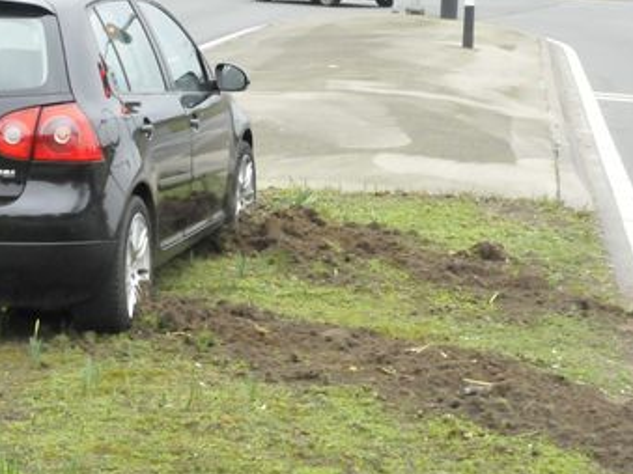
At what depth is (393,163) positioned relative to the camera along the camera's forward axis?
13596mm

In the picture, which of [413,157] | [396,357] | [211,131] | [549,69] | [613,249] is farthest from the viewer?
[549,69]

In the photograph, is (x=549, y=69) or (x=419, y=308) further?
(x=549, y=69)

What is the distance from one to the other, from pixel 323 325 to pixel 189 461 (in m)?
2.20

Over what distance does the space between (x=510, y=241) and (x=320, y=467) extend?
5.10 m

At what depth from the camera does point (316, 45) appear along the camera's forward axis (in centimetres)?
2431

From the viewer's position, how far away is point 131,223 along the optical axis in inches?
299

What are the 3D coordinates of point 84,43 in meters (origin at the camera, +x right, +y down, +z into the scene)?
(-0.98, -0.82, 7.48)

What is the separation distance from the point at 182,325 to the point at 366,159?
6.30m

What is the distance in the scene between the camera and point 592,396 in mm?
6950

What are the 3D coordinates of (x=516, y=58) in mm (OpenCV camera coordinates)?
(2713, -2423, 24181)

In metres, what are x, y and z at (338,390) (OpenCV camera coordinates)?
(0.08, 0.58, 6.71)

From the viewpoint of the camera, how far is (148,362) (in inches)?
276

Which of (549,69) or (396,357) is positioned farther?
(549,69)

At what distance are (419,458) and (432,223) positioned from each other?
5.11m

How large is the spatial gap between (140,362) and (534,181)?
672 cm

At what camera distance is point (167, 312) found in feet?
25.2

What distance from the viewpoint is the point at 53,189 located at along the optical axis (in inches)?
281

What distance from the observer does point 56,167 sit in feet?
23.4

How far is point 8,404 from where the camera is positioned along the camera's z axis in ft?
20.6

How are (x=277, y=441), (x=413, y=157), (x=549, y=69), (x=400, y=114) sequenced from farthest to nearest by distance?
(x=549, y=69) → (x=400, y=114) → (x=413, y=157) → (x=277, y=441)

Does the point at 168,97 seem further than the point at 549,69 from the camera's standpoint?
No

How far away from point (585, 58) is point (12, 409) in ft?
70.1
